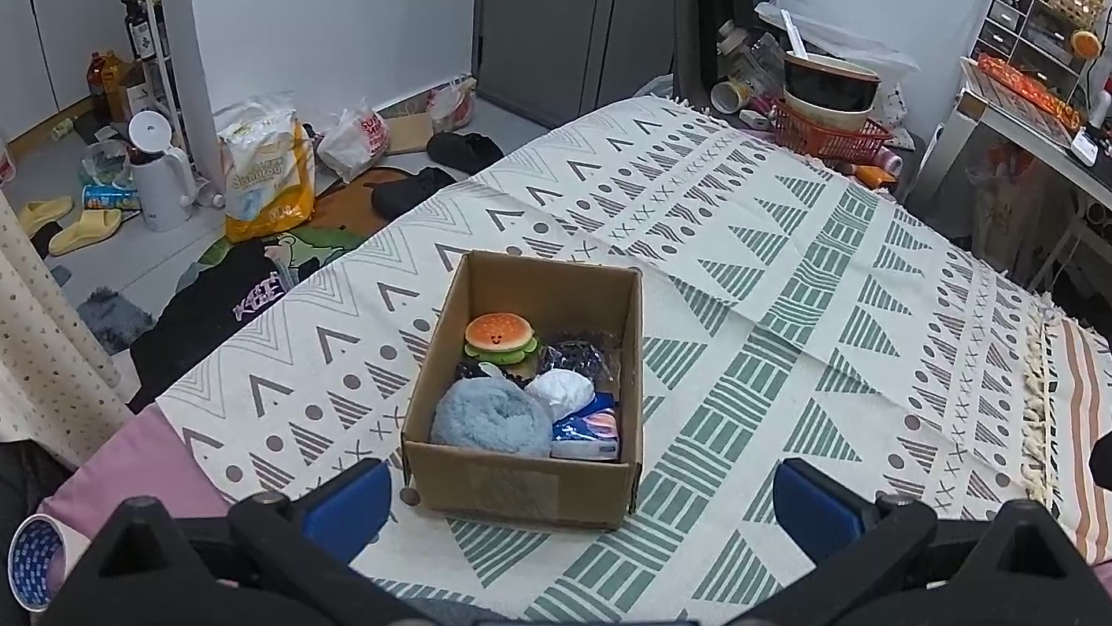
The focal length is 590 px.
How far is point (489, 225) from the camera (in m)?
0.65
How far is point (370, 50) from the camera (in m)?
1.43
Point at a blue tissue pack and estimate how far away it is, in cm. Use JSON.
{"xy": [589, 433], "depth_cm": 43.3}
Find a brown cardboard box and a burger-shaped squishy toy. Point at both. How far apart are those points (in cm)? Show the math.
Brown cardboard box: at (512, 488), depth ≈ 37.5 cm
Burger-shaped squishy toy: at (500, 336), depth ≈ 50.6 cm
Offset in the image plane ≈ 10.0 cm
Depth offset = 50.6 − 37.5 = 13.1 cm
Distance = √(offset in the image plane² + depth offset²) = √(10.0² + 13.1²) = 16.5 cm
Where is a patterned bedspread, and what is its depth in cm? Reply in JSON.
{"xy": [788, 350], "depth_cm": 55.4}
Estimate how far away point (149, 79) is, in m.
1.23
